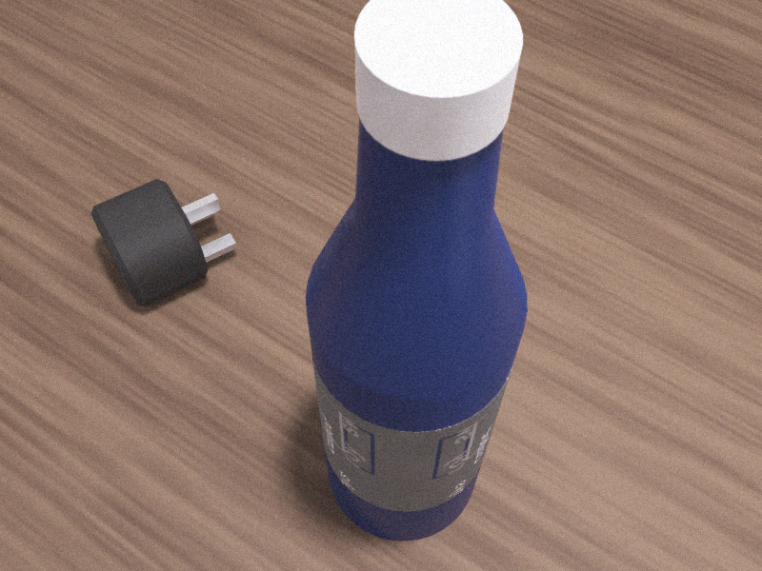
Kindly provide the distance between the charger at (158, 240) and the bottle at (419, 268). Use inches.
Straight line: 7.8 in.
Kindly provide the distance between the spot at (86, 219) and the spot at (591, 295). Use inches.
Straight line: 9.4 in.
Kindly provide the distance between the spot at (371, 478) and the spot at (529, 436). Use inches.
Straight line: 4.0 in.
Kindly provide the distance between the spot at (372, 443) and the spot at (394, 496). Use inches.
Straight line: 1.8 in.
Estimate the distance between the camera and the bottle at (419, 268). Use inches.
About 7.6 in from the camera.
